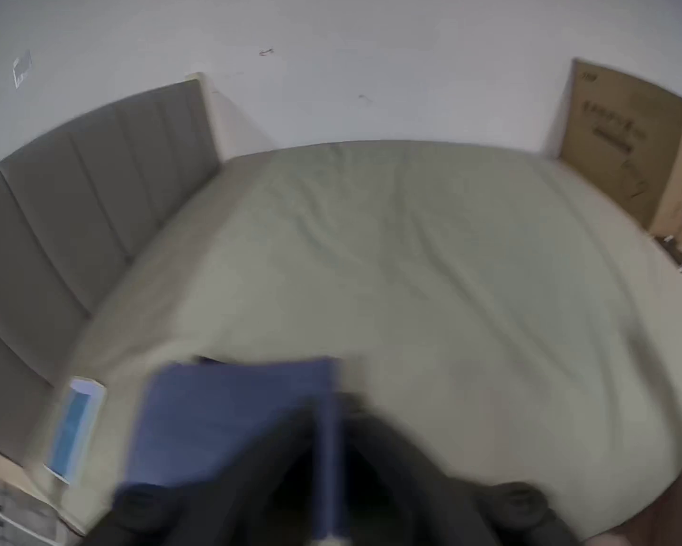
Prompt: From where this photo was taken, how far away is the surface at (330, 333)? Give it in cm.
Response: 32.4

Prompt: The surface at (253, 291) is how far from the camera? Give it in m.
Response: 0.388

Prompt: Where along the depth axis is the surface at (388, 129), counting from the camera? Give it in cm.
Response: 93.7

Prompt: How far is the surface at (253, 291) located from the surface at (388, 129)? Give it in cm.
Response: 85.9

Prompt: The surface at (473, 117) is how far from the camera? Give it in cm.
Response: 87.9

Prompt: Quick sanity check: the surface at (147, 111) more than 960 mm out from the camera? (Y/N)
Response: N

